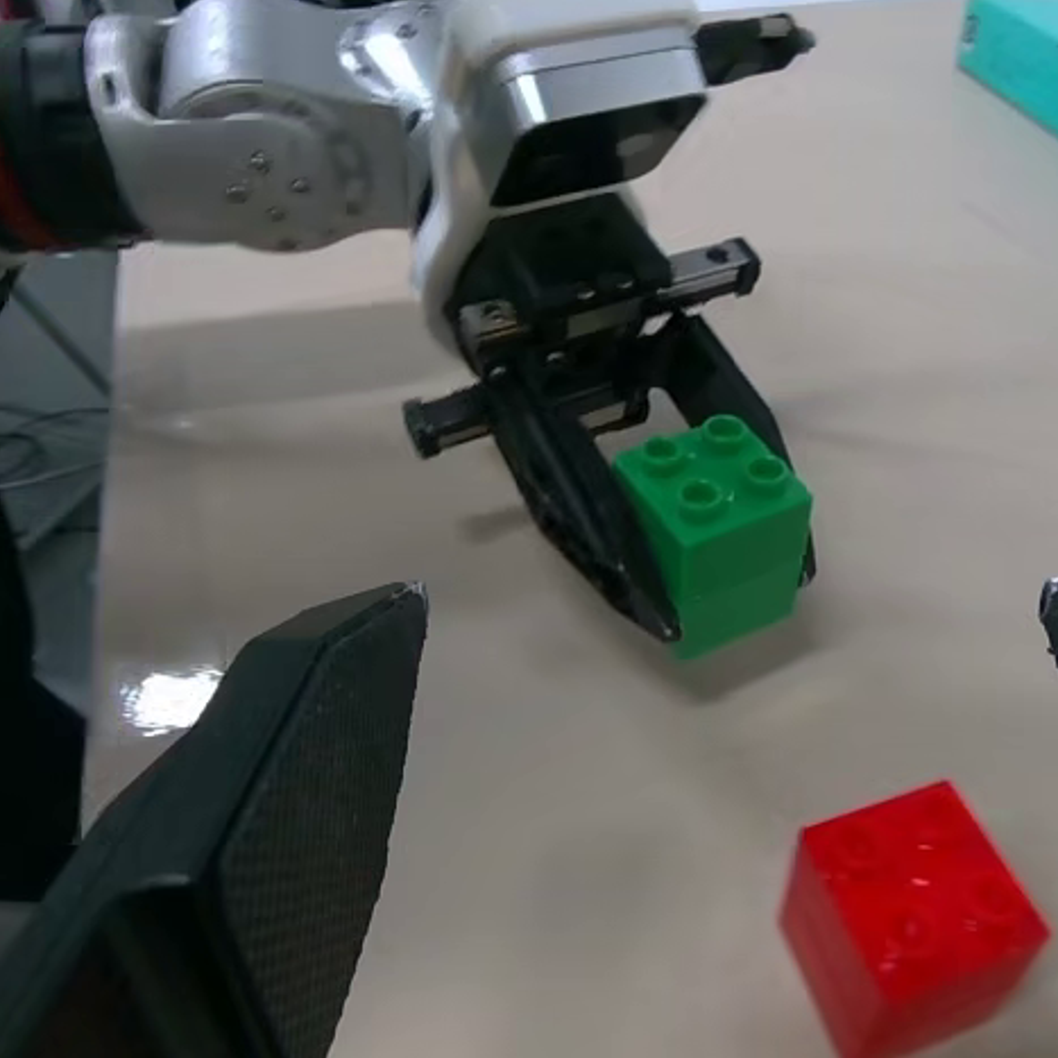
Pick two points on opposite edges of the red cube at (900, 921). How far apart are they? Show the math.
Actual size ≈ 4.1 cm
Edge pixels: (799, 967), (1010, 873)
Size in pixels = √((1010 − 799)² + (967 − 873)²) = 231 px
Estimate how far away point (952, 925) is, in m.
0.143
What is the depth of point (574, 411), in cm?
22.8
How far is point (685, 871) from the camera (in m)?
0.178
